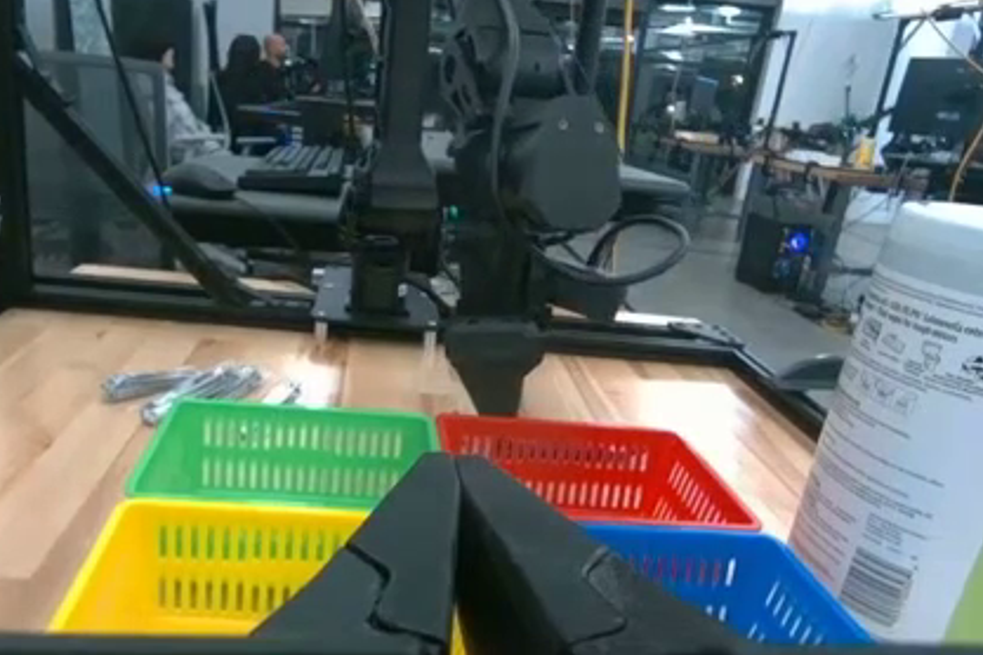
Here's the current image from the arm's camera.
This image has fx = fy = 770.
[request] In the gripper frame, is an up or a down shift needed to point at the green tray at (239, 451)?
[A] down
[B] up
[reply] A
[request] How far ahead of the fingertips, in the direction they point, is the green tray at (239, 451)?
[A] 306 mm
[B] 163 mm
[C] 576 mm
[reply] A
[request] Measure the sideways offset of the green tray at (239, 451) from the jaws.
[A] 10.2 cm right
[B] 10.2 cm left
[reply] B
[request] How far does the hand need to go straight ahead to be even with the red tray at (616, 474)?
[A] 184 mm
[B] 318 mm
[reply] B
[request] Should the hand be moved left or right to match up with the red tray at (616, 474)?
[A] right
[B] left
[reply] A
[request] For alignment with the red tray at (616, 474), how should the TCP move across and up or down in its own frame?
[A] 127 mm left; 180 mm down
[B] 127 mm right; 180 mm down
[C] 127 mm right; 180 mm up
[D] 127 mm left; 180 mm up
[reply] B
